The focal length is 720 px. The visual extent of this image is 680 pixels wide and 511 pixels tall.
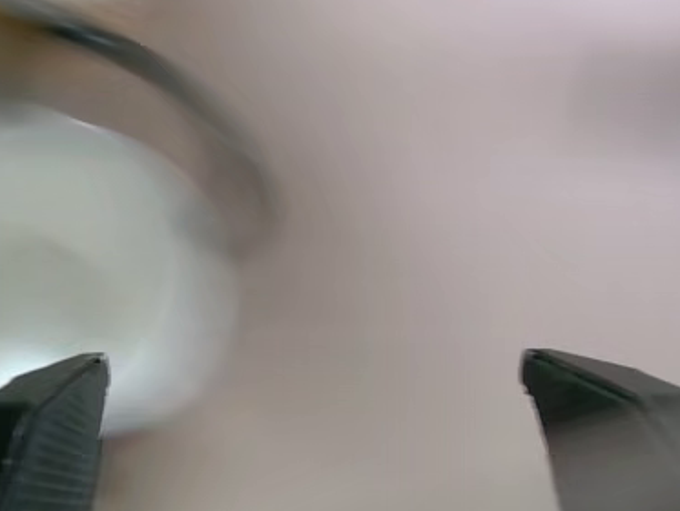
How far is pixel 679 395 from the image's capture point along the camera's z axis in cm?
8.2

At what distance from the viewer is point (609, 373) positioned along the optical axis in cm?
9.0

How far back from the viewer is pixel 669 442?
0.243 ft

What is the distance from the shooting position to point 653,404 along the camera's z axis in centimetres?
8.0

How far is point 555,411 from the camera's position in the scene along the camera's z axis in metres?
0.096

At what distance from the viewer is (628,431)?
0.079 metres
